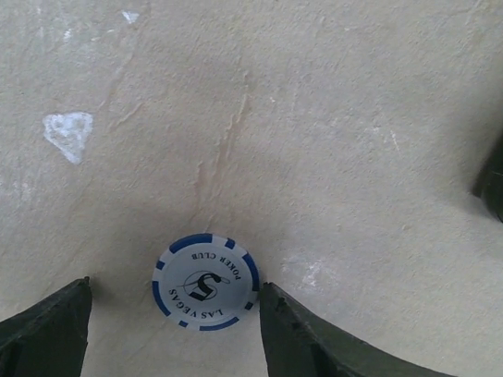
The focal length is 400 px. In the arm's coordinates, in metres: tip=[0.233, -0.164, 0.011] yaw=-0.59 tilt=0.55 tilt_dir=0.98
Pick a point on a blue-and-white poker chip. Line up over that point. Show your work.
Blue-and-white poker chip: at (205, 274)
Going straight down, the gripper lands at: (175, 289)
Gap right in the image ≈ 0.011 m
Gap up in the image ≈ 0.005 m
Image right, in the arm's axes = (cos(yaw), sin(yaw)) = (cos(-0.59), sin(-0.59)) = (0.831, -0.556)
Image up, in the arm's axes = (-sin(yaw), cos(yaw)) = (0.556, 0.831)
Move = gap right * image right + gap up * image up = 0.011 * (0.831, -0.556) + 0.005 * (0.556, 0.831) = (0.012, -0.002) m
Goal = tip + move = (0.233, -0.164) + (0.012, -0.002) = (0.245, -0.166) m
Distance to move = sqrt(0.012^2 + (-0.002)^2) = 0.012 m
Lined up before the move (within 0.02 m)? 0.012 < 0.02, so yes
